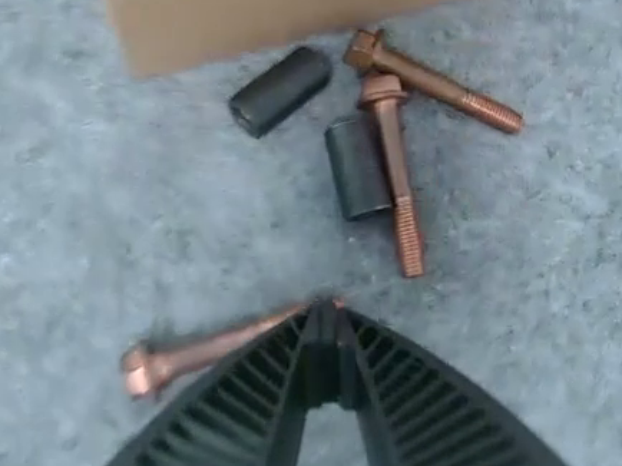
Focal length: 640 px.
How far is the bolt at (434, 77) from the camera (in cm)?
25.7
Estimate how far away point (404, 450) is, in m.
0.088
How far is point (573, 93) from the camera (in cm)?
27.6
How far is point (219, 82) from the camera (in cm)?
24.2
